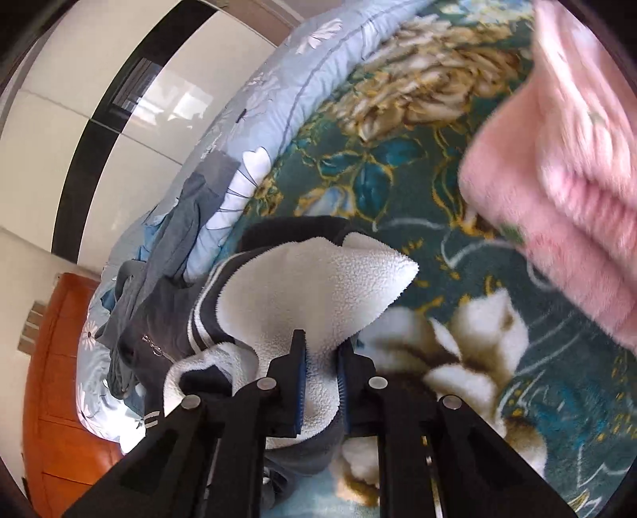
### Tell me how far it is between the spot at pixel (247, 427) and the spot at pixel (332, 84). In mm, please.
398

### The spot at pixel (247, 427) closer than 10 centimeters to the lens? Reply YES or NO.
YES.

